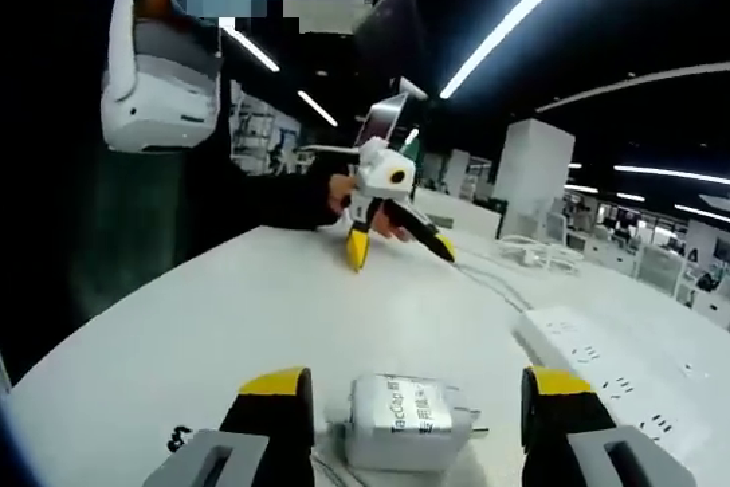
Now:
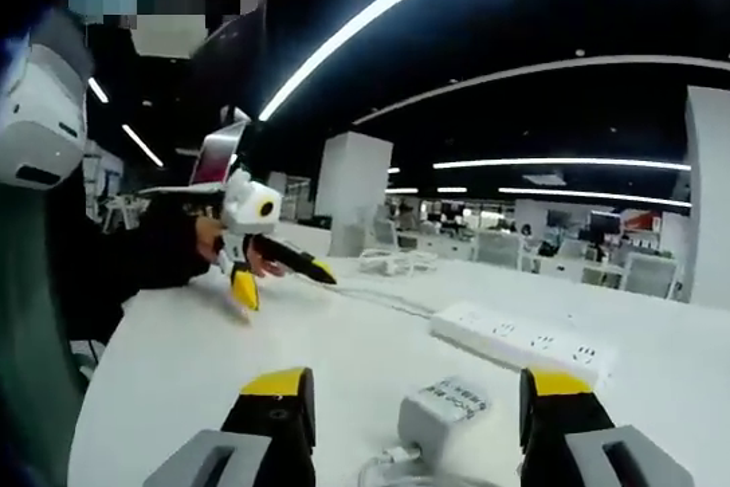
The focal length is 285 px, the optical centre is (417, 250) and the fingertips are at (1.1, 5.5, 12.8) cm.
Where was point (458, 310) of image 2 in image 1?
[552, 314]
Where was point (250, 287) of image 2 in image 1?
[361, 247]
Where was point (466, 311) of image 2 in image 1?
[559, 319]
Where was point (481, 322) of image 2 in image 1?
[567, 336]
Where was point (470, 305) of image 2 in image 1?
[570, 313]
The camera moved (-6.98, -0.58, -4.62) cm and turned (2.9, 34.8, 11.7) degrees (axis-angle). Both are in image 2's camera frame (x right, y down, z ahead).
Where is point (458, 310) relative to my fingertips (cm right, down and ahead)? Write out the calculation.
Same point in image 1: (552, 314)
Lens distortion: too large to triangulate
Depth ≈ 33.1 cm
Right of the camera ≈ 4.9 cm
Down from the camera ≈ 7.2 cm
From the fingertips = (right, down, depth) − fingertips = (4.9, 7.2, 33.1) − (1.1, 5.5, 12.8) = (3.8, 1.7, 20.3) cm
If I closed now, would that point be between the fingertips? no
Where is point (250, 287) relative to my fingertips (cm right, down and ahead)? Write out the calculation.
Same point in image 1: (361, 247)
Lens distortion: too large to triangulate
Depth ≈ 29.2 cm
Right of the camera ≈ -19.7 cm
Down from the camera ≈ 4.4 cm
From the fingertips = (right, down, depth) − fingertips = (-19.7, 4.4, 29.2) − (1.1, 5.5, 12.8) = (-20.8, -1.1, 16.4) cm
If I closed now, would that point be between the fingertips? no
